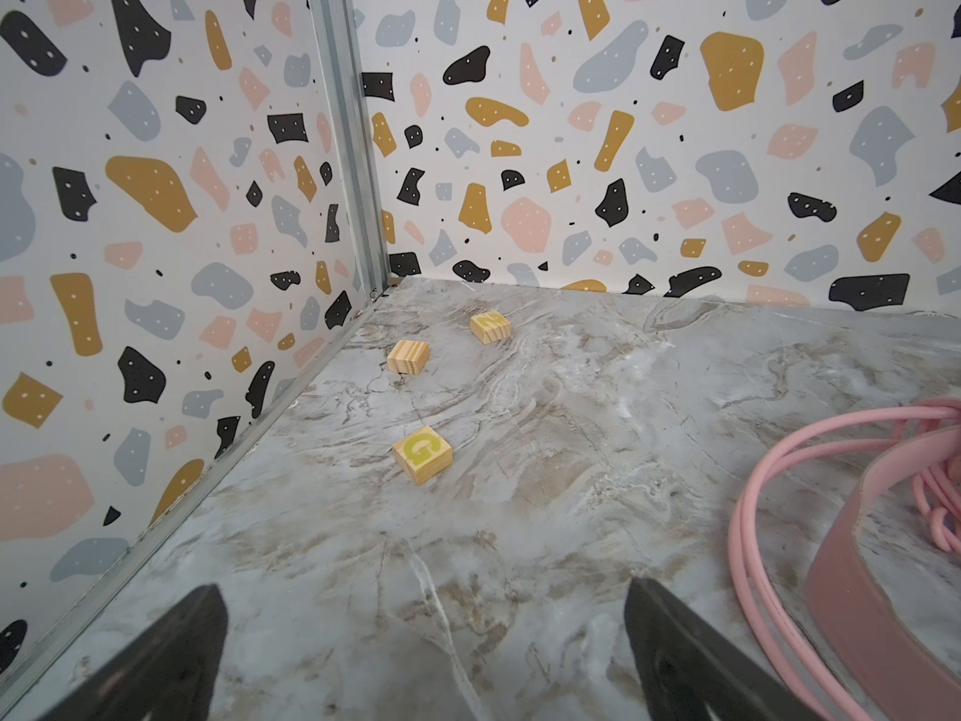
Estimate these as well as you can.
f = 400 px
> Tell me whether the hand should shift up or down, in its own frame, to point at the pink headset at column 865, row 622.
Down.
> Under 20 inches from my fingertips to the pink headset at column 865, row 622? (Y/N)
Y.
